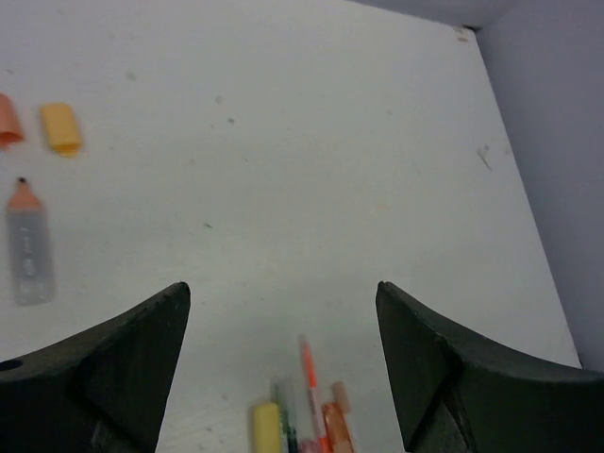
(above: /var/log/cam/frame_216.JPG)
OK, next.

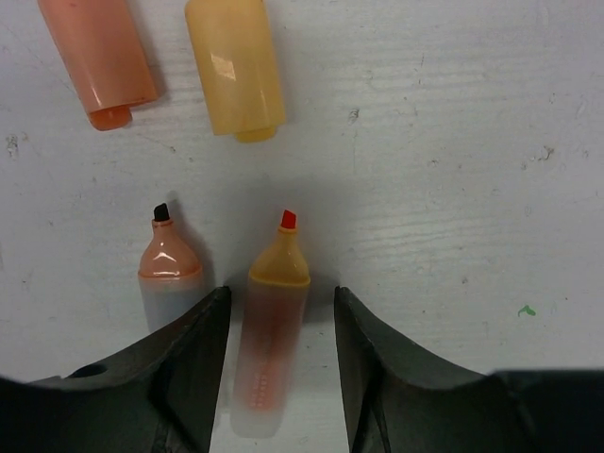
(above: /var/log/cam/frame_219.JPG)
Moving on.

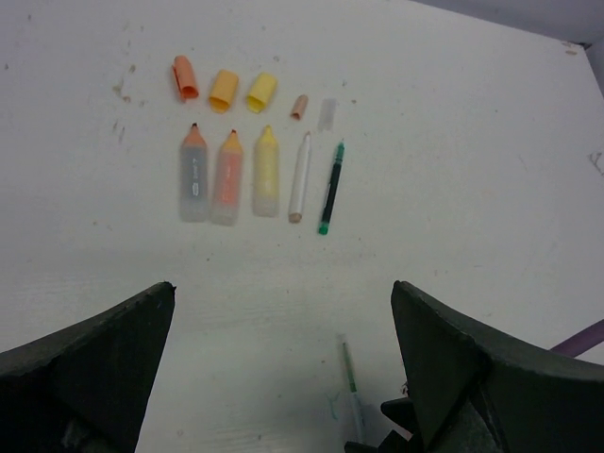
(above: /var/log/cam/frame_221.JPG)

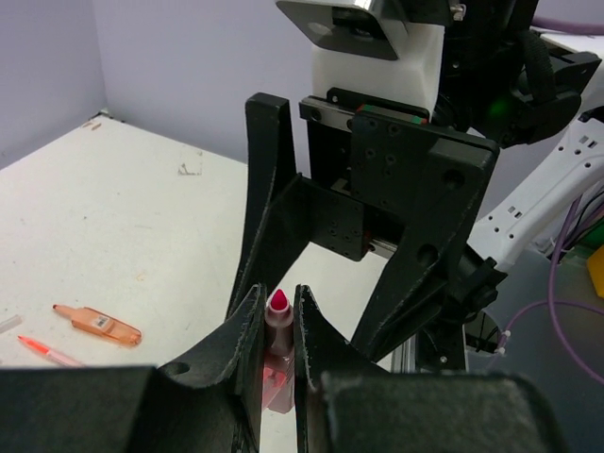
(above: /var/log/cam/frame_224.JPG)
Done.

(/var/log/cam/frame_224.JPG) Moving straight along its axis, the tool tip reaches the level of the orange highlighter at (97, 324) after 13 cm.
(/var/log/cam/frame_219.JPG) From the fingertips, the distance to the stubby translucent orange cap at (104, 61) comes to 10 cm.
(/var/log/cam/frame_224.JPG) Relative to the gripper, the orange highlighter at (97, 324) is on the left.
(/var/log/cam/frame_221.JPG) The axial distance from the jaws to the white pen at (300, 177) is 23 cm.
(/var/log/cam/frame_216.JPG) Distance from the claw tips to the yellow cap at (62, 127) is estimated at 29 cm.
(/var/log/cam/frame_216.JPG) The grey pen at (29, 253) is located 26 cm from the end effector's fingertips.
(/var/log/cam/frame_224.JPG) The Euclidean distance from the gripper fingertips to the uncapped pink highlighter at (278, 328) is 3 cm.
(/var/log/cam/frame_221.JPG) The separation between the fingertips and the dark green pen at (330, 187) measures 27 cm.
